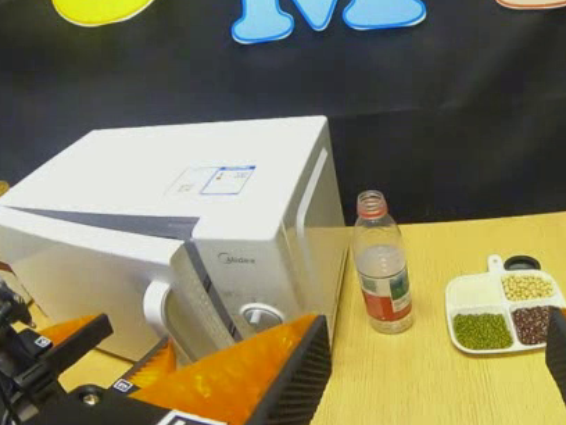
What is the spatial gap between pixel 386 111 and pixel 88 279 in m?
0.568

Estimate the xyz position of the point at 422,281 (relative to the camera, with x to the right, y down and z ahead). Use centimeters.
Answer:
(18.9, 11.4, 60.3)

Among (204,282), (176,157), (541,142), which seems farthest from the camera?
(541,142)

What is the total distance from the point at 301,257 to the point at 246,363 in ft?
1.022

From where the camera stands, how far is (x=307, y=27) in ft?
2.282

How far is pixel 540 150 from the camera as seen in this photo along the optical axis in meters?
0.693

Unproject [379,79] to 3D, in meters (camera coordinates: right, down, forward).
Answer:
(0.158, -0.253, 0.711)

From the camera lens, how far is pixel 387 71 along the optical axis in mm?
701

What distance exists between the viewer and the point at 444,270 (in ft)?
2.010

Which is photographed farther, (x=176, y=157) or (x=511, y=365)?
(x=176, y=157)

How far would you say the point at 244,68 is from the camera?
0.756 meters

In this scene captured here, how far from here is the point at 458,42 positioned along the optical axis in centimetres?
64.6

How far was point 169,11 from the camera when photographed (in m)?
0.732

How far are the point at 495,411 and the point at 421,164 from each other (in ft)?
1.679

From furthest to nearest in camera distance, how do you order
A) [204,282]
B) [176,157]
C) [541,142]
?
[541,142] > [176,157] > [204,282]

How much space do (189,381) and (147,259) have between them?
24.3 centimetres

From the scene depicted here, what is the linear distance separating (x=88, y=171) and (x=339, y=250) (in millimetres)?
360

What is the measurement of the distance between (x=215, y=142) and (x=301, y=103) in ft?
0.826

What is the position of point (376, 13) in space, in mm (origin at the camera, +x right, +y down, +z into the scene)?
(140, -371, 660)

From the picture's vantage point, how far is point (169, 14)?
73.4 centimetres

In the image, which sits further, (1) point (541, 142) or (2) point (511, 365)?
(1) point (541, 142)

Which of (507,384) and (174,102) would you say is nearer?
(507,384)

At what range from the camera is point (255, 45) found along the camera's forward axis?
73.1cm
